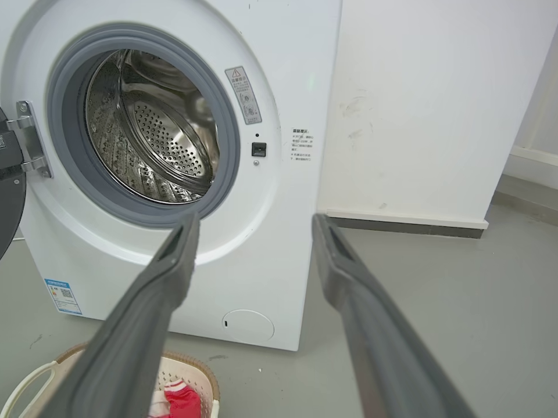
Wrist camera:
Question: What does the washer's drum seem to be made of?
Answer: It seems to be made of shiny metal.

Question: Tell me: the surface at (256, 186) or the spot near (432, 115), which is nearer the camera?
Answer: The surface at (256, 186)

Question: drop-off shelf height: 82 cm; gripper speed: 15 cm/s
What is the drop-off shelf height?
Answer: 82 cm

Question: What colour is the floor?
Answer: Grey

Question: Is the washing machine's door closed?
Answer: No, it's open.

